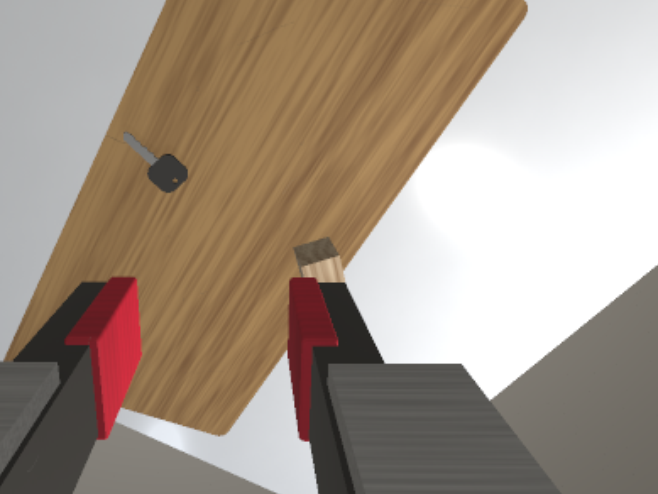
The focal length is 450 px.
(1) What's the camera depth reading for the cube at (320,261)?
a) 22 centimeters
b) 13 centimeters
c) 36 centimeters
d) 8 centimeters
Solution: c) 36 centimeters
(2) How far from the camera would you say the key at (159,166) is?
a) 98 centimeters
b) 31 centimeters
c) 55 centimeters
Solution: b) 31 centimeters
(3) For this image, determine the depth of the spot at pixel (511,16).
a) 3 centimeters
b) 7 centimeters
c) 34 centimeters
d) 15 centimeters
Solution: c) 34 centimeters
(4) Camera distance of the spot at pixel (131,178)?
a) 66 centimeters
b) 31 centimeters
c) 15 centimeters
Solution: b) 31 centimeters
